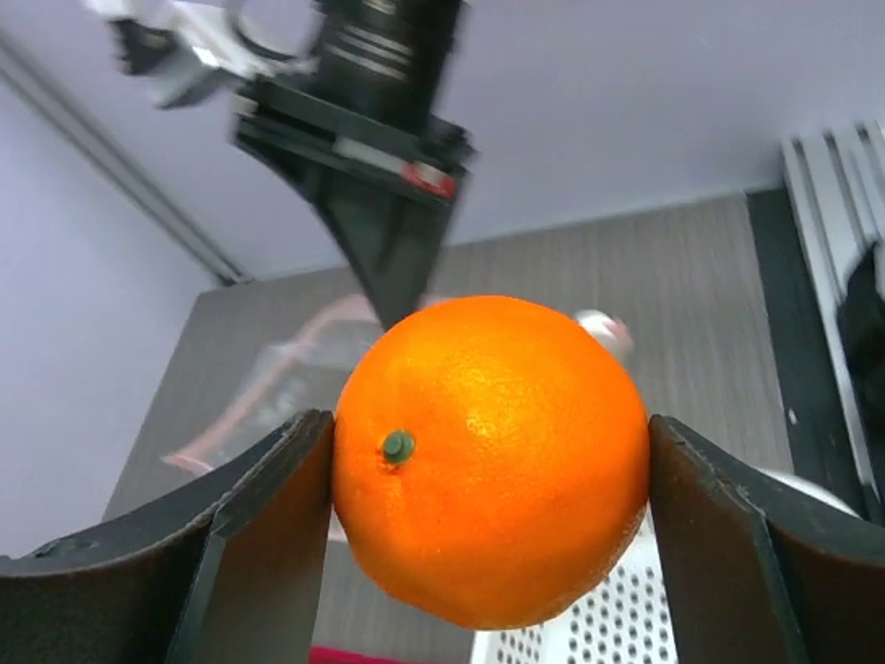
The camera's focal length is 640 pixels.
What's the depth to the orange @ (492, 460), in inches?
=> about 4.6 inches
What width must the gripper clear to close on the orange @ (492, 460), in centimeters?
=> about 6.5 centimeters
